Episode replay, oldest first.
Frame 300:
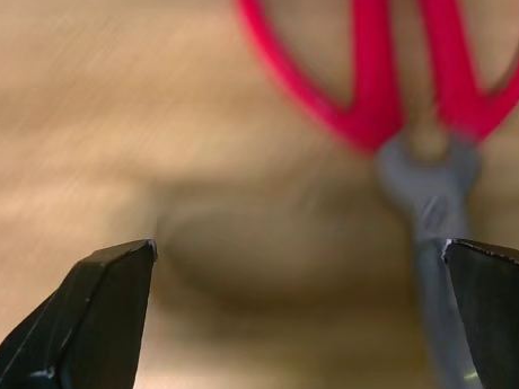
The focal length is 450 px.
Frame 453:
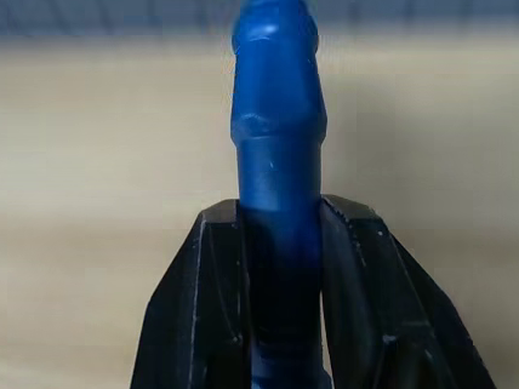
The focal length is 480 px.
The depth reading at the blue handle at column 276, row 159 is 9cm.
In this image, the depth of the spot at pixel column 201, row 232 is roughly 8cm.
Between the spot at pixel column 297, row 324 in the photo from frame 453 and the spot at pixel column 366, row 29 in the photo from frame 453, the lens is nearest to the spot at pixel column 297, row 324 in the photo from frame 453.
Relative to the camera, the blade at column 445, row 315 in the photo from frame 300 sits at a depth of 10cm.
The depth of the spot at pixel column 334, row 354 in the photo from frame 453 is 8cm.
